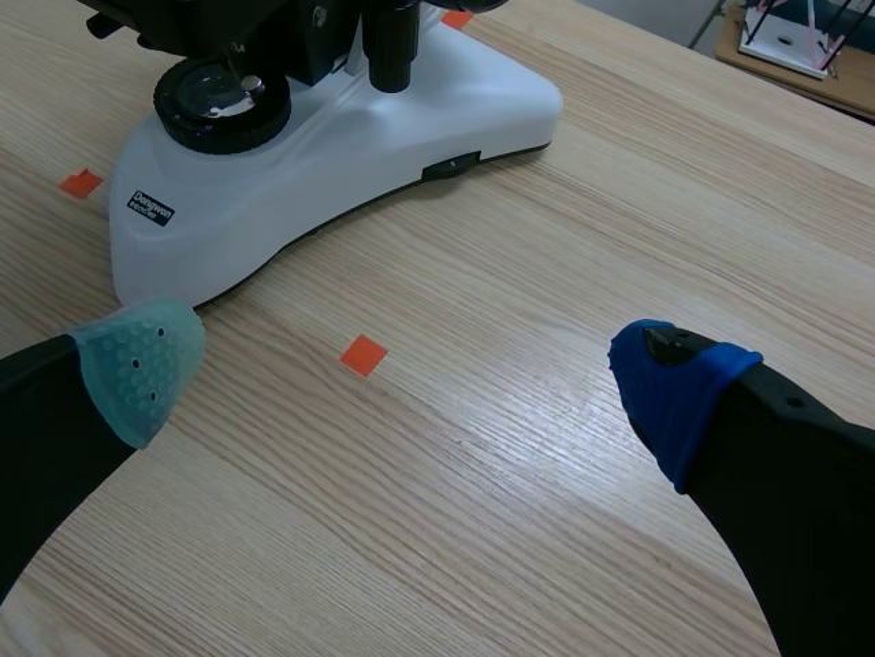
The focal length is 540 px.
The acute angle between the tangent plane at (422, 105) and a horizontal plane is 15 deg.
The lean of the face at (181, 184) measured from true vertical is 67 deg.
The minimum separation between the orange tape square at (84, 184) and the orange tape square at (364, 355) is 20 cm.
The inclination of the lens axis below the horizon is 63 deg.
